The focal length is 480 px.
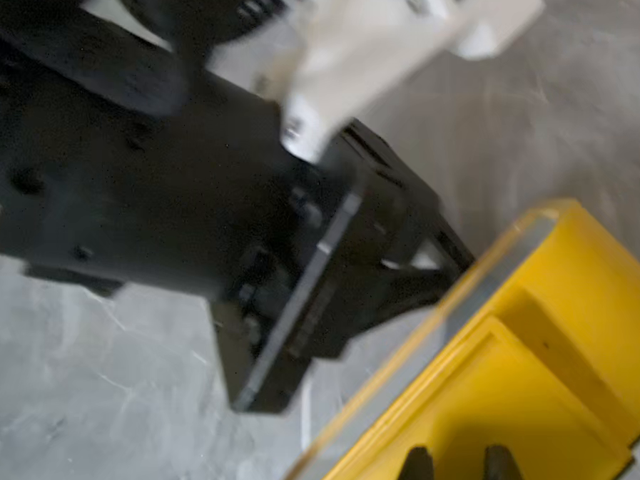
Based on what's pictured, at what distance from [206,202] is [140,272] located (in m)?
0.02

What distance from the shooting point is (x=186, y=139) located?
0.399 ft

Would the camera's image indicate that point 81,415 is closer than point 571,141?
No

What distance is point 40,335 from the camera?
0.36 meters

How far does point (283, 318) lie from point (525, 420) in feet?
0.20

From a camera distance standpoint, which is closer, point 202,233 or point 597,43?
point 202,233

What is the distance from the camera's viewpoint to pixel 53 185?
0.370 feet

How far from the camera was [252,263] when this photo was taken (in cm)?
13.5

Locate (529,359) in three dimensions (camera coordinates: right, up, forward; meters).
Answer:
(0.039, -0.021, 0.084)

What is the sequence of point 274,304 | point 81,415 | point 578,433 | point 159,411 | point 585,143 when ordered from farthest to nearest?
point 81,415 → point 159,411 → point 585,143 → point 274,304 → point 578,433

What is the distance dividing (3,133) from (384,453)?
91mm

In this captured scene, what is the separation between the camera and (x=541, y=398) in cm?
8.5

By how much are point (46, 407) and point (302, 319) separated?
0.28 meters

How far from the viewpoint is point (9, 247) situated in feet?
0.39

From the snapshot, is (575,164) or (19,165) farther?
(575,164)

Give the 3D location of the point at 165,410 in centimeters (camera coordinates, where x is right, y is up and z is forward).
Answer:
(-7.5, -8.2, 29.3)

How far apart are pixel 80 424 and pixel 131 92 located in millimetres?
263

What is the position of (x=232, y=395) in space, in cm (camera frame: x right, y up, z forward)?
(-1.9, -3.5, 13.2)

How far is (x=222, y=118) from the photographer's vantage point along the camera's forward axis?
0.417ft

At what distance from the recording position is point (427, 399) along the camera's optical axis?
0.09 m

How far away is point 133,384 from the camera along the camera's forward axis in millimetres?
310

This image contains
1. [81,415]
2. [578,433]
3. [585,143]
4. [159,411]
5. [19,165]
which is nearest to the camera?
[578,433]
